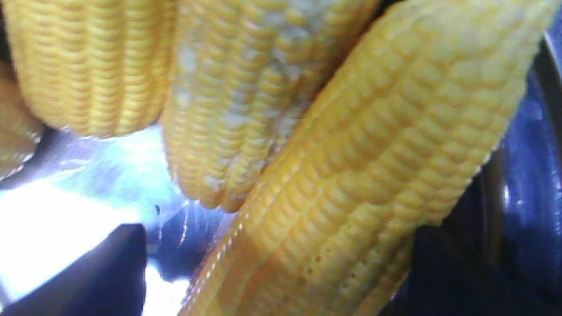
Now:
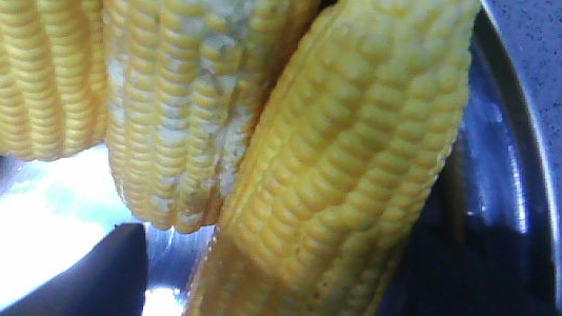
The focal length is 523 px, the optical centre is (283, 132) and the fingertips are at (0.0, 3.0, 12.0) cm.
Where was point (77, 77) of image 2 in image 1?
[143, 61]
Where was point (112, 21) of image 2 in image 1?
[191, 12]
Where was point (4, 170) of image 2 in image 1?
[58, 145]
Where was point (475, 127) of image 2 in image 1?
[516, 123]
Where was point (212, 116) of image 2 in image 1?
[274, 102]
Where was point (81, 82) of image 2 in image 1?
[145, 66]
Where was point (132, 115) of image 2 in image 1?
[197, 99]
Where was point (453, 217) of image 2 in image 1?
[490, 209]
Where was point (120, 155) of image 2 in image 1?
[178, 136]
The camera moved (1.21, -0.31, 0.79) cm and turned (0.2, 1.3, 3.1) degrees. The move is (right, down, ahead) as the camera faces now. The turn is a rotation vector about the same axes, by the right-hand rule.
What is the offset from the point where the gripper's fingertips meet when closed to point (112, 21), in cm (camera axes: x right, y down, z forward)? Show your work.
Same point in image 1: (191, 12)
Lens distortion: small
Without the rotation = (191, 12) rotated by (-0.2, -1.3, -3.1) degrees = (172, 19)
Shift in x = 172 − 112 = 60 px
Pixels from centre = 172 − 283 = -111 px
Depth = (focal length × move right − pixels from centre × move ahead) ÷ shift = (523 × 1.21 − (-111) × 0.79) ÷ 60 = (632.83 − (-87.69)) ÷ 60 = 720.52 ÷ 60 = 12.0 cm
Right of the camera = (x − centre x) × depth ÷ focal length = (112 − 283) × 12.0 ÷ 523 = -3.9 cm
Down from the camera = (y − centre y) × depth ÷ focal length = (21 − 132) × 12.0 ÷ 523 = -2.5 cm
Offset = (right, down, depth) − fingertips = (-3.9, -2.5, 12.0) − (0.0, 3.0, 12.0) = (-3.9, -5.5, 0.0) cm
If I closed now, would that point be between the fingertips? no
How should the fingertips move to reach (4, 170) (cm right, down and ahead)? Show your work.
Same point in image 1: (58, 145)
Lens distortion: small
Without the rotation = (58, 145) rotated by (-0.2, -1.3, -3.1) degrees = (45, 160)
Shift in x = 45 − 4 = 41 px
Pixels from centre = 45 − 283 = -238 px
Depth = (focal length × move right − pixels from centre × move ahead) ÷ shift = (523 × 1.21 − (-238) × 0.79) ÷ 41 = (632.83 − (-188.02)) ÷ 41 = 820.85 ÷ 41 = 20.0 cm
Right of the camera = (x − centre x) × depth ÷ focal length = (4 − 283) × 20.0 ÷ 523 = -10.7 cm
Down from the camera = (y − centre y) × depth ÷ focal length = (170 − 132) × 20.0 ÷ 523 = 1.5 cm
Offset = (right, down, depth) − fingertips = (-10.7, 1.5, 20.0) − (0.0, 3.0, 12.0) = (-10.7, -1.5, 8.0) cm
If I closed now, would that point be between the fingertips? no
